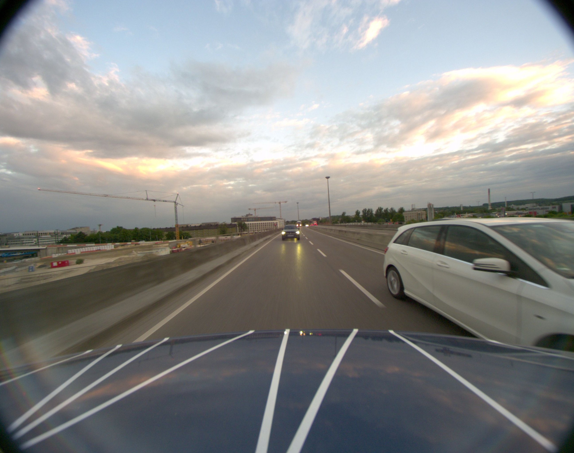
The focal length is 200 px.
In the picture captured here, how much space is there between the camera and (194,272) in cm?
679

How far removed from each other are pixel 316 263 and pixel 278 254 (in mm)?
3360

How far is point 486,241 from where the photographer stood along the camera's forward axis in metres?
3.54

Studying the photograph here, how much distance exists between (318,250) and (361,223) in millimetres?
36156

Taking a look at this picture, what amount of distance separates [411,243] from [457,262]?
744 mm

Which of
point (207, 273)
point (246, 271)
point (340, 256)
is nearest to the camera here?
point (207, 273)

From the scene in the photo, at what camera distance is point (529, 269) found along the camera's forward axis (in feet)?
8.87

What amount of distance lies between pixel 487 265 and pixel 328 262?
6.00 m

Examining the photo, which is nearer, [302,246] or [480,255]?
[480,255]

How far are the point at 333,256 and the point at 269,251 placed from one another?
4306 mm

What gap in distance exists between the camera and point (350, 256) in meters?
10.3

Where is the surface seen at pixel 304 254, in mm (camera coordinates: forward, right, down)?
(11698, 927, 1463)

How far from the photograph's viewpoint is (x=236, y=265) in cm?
878

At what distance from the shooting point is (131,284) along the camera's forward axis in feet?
13.9

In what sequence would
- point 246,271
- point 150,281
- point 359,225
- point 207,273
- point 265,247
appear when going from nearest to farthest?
point 150,281 → point 207,273 → point 246,271 → point 265,247 → point 359,225

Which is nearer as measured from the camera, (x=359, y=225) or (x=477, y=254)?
(x=477, y=254)

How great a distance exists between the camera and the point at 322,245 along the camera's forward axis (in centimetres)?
1573

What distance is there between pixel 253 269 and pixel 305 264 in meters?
2.25

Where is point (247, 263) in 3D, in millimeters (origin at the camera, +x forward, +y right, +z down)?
(9040, -1806, 1573)

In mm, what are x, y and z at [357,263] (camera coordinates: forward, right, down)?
(8447, 2889, 1460)

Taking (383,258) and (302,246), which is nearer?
(383,258)

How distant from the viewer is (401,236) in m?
4.05

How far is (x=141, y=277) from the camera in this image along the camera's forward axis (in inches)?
178
